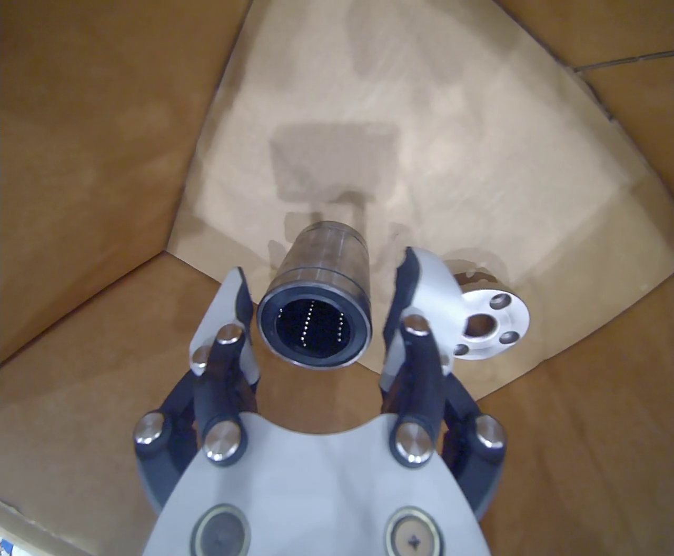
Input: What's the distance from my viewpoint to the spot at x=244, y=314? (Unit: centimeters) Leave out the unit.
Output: 9.9
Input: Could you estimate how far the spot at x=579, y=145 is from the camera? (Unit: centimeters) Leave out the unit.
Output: 11.4
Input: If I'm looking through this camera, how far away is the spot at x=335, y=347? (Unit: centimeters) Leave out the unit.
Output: 11.6
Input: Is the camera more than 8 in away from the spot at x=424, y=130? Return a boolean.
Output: False
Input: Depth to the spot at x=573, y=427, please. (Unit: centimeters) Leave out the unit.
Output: 14.4
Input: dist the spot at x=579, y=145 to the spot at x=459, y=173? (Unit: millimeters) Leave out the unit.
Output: 61
